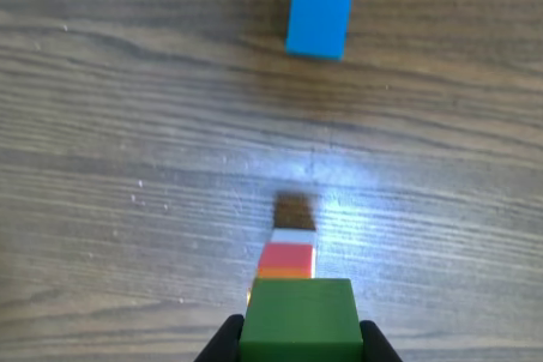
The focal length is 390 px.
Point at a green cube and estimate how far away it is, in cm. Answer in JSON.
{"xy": [302, 336], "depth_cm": 8.2}
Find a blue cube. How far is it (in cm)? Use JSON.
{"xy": [318, 25], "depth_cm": 17.3}
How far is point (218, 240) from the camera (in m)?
0.240
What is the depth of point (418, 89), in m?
0.204
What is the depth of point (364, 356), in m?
0.083
